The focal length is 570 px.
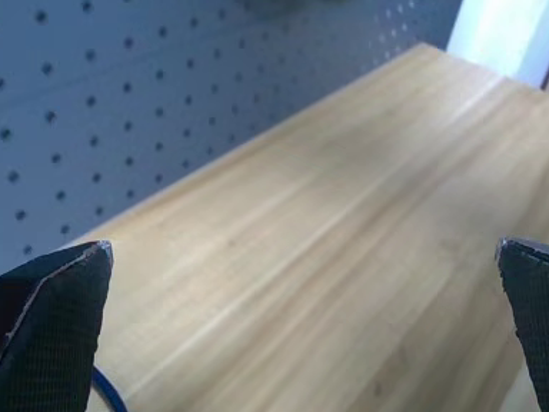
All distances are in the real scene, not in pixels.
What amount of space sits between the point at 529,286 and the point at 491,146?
40.5 cm

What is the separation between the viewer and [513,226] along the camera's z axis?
15.31 inches

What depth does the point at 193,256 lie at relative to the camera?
1.063ft

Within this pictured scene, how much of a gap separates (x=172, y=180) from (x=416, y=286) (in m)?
0.167

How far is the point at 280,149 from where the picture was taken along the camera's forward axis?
1.376 feet

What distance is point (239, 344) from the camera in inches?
11.16

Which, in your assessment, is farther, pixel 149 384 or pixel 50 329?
pixel 149 384

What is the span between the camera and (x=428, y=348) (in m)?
0.297

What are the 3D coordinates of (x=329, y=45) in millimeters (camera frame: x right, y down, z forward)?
(43, -127, 446)

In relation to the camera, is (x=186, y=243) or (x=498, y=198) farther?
(x=498, y=198)

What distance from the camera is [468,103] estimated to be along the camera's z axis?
528 mm

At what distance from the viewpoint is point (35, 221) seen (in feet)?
0.941

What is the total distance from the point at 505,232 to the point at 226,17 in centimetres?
22.9

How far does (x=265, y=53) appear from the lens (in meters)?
0.378

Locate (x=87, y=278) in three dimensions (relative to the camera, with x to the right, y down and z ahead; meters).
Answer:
(-0.030, 0.012, 0.091)

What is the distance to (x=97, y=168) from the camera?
0.305 metres

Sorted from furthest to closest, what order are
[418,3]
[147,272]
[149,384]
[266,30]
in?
[418,3] → [266,30] → [147,272] → [149,384]

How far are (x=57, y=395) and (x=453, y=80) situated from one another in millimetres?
549

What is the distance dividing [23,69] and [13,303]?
196mm

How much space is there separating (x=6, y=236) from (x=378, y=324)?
19.8 centimetres

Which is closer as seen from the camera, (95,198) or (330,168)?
(95,198)

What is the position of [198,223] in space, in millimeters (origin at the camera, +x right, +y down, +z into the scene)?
(-47, 11, 346)

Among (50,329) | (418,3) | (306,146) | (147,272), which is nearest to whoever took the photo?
(50,329)
